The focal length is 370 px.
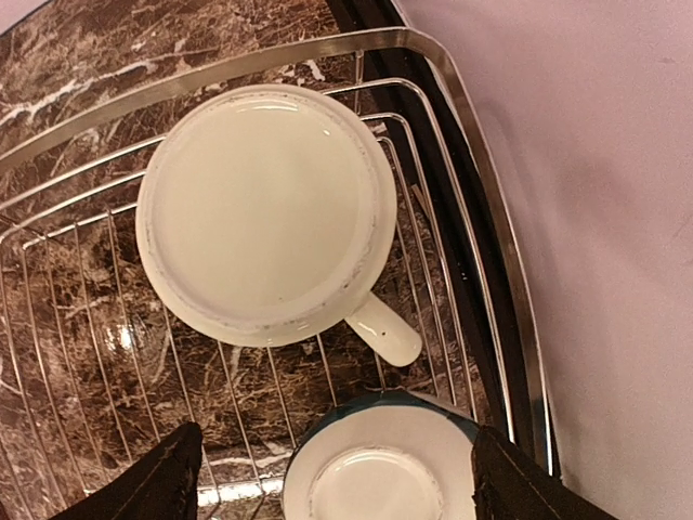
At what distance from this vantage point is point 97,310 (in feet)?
0.769

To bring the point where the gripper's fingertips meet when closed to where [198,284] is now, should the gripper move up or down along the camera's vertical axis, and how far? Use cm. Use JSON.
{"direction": "up", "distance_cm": 4.4}

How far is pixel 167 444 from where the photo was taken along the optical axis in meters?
0.078

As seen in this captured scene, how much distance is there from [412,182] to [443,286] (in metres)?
0.073

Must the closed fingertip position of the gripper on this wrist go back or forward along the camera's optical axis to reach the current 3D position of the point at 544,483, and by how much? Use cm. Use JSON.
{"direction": "back", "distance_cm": 3.3}

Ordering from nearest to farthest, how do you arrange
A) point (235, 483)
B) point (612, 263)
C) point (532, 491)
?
1. point (532, 491)
2. point (612, 263)
3. point (235, 483)

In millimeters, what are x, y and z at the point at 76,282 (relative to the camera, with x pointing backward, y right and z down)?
(-235, -198, 16)

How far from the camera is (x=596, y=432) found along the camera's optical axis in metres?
0.212

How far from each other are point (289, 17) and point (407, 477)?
309mm

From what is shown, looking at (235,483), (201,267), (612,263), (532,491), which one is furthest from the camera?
(235,483)

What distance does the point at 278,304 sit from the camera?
12.6 cm

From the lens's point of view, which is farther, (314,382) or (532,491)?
(314,382)

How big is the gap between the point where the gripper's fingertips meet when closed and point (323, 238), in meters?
0.068

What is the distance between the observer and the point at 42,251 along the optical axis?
236 mm

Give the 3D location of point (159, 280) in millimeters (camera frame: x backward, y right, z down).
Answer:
(-126, -65, 7)

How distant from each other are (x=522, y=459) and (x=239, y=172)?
0.408 ft

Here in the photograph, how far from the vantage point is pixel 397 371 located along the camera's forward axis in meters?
0.236

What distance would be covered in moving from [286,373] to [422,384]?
3.59 inches

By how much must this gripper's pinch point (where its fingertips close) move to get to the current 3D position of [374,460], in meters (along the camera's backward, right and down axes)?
(-0.040, 0.015, 0.028)

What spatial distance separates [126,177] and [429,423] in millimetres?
253

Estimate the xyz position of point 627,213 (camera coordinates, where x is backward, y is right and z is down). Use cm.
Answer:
(-14.3, 14.3, -2.3)

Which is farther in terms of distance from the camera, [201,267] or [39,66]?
[39,66]

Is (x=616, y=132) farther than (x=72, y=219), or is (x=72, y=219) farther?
(x=72, y=219)

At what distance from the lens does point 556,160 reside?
187mm

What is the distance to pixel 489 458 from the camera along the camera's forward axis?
8.7 cm

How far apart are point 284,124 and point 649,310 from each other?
0.195 metres

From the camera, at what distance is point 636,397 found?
0.163 meters
